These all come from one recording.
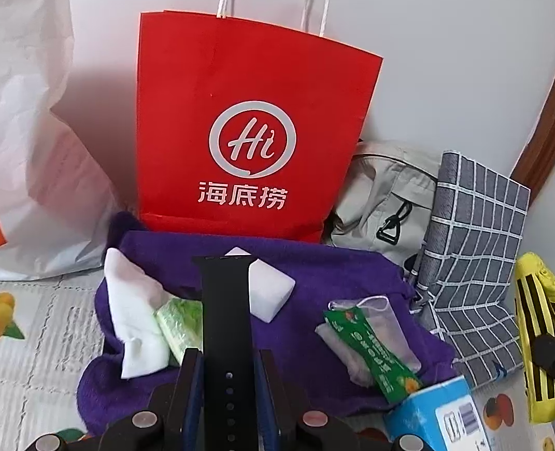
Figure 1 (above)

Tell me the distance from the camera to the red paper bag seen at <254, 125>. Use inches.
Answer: ~11.7 inches
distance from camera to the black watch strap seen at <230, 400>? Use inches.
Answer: ~4.2 inches
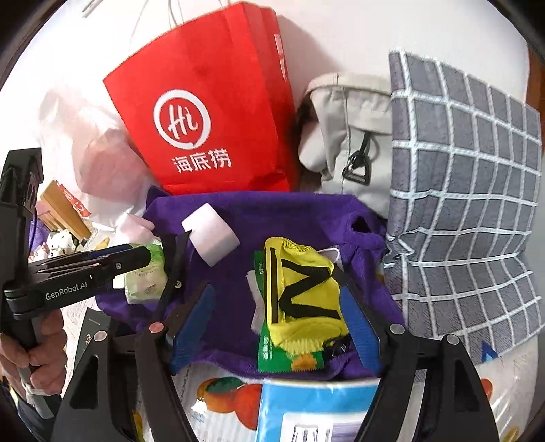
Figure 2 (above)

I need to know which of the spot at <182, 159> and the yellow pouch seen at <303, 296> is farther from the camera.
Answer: the spot at <182, 159>
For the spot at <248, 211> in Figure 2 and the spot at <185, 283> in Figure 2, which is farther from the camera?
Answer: the spot at <248, 211> in Figure 2
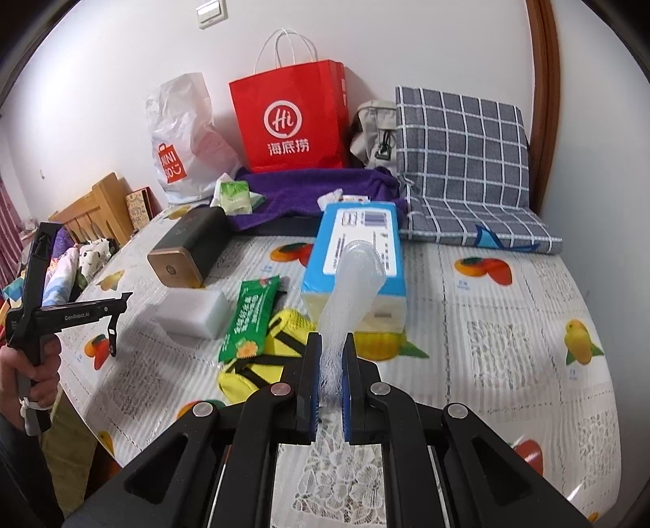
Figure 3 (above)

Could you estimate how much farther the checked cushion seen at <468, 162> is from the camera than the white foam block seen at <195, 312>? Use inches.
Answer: ~5.2 inches
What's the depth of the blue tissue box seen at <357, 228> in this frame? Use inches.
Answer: ~10.4 inches
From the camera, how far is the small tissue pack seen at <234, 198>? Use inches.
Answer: ~16.0 inches
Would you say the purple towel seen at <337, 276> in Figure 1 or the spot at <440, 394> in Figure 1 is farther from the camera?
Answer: the purple towel seen at <337, 276> in Figure 1
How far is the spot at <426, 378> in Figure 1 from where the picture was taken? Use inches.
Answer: ~10.9 inches
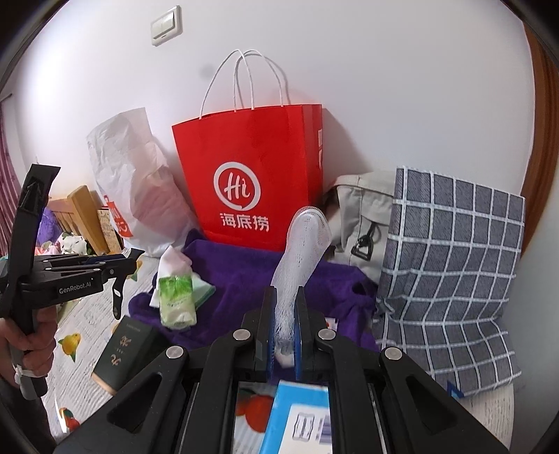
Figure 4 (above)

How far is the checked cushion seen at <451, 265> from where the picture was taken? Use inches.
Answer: ~8.8 inches
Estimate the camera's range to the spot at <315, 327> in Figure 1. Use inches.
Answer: ~13.0 inches
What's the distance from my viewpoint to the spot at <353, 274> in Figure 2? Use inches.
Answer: ~7.5 inches
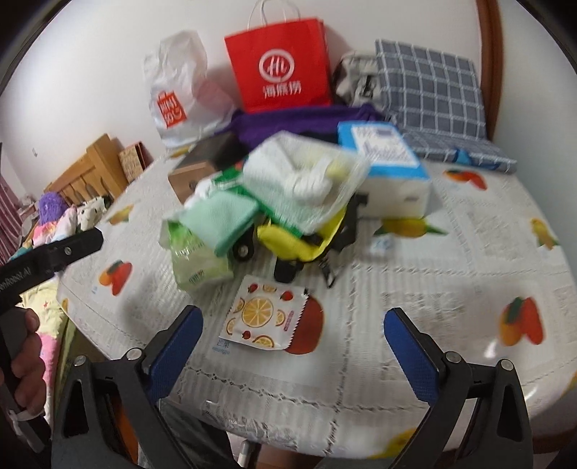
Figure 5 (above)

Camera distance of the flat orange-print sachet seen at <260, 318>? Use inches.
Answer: ~6.9 inches
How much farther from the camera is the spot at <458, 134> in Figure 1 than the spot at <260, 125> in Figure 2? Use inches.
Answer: 10.8 inches
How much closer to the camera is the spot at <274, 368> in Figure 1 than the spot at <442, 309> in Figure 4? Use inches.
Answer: 5.7 inches
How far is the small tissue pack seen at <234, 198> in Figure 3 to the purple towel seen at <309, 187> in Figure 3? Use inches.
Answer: ~6.5 inches
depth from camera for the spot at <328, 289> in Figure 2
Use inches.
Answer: ~6.8 inches
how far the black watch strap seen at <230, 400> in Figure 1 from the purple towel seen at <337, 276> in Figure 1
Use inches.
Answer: ~12.3 inches
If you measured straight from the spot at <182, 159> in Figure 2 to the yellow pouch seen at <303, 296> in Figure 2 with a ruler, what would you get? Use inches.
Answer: ~9.4 inches
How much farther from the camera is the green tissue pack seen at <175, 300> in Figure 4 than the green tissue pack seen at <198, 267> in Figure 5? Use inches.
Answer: 3.8 inches
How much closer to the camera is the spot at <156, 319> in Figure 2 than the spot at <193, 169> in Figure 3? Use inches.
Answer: 10.9 inches
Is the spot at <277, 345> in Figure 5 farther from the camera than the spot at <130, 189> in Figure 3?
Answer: no
